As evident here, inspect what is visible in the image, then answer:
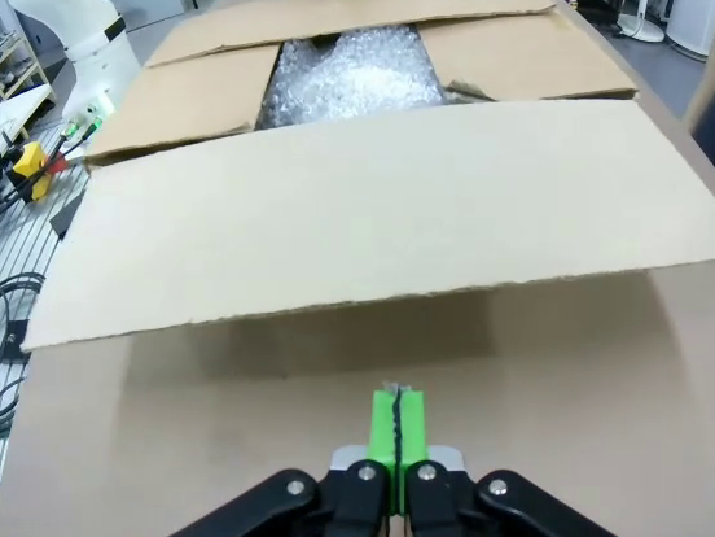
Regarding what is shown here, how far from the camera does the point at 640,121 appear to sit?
0.22m

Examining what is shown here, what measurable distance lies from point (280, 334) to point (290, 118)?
5.32 inches

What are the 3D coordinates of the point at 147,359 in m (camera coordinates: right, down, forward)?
(-0.142, 0.060, 0.285)

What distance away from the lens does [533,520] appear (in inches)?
3.24

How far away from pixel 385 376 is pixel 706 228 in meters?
0.19

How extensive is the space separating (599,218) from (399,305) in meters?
0.14

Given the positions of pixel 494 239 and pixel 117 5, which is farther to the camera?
pixel 117 5

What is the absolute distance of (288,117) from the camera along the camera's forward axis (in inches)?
11.03

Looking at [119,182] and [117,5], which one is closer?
[119,182]

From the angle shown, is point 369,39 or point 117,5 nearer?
point 369,39

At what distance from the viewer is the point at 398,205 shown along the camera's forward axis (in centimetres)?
19.1

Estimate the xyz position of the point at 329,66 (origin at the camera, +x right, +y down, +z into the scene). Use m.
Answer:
(-0.020, -0.143, 0.307)

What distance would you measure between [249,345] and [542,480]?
0.621 ft

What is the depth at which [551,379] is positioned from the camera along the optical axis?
9.52 inches

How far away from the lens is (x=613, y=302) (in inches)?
10.45

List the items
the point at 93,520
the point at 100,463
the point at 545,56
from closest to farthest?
the point at 93,520
the point at 100,463
the point at 545,56

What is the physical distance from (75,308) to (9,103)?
1.14 m

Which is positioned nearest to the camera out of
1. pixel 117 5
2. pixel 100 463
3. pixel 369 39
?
pixel 100 463

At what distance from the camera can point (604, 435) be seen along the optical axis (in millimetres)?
216

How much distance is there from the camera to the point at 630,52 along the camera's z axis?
2.17m

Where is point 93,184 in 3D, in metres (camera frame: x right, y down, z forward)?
(-0.160, -0.052, 0.247)

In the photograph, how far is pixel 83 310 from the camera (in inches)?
7.10

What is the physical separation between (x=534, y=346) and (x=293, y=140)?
0.18 metres
